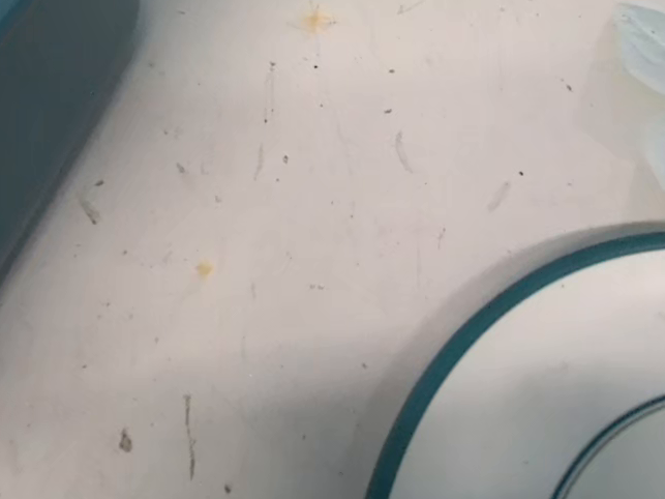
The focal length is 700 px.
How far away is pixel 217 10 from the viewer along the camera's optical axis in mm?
254

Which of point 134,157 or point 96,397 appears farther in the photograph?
point 134,157

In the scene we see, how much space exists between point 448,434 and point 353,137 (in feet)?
0.32

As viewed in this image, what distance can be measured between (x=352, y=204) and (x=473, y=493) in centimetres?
8.3

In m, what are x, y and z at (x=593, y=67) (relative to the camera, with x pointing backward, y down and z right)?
(-0.237, -0.060, 0.093)

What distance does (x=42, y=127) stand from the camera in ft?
0.59

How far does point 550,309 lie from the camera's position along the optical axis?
6.81 inches

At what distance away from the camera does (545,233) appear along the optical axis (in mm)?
203

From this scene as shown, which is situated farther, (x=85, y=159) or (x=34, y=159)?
(x=85, y=159)

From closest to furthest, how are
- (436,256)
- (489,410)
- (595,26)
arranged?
1. (489,410)
2. (436,256)
3. (595,26)

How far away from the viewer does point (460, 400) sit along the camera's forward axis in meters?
0.16

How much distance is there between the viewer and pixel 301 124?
0.738 feet

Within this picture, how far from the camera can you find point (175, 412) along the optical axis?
0.589ft

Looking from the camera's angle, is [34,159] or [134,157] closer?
[34,159]

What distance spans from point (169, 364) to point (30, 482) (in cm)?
3.8

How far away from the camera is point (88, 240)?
0.667 feet

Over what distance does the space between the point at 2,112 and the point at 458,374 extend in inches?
4.65

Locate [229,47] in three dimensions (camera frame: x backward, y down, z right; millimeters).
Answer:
(-243, -67, -36)

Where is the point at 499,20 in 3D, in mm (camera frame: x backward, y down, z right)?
(-250, -80, 63)

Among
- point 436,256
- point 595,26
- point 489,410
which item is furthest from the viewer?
point 595,26

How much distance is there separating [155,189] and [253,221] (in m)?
0.03

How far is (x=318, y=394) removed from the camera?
18.1 centimetres

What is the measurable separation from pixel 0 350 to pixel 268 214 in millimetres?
77
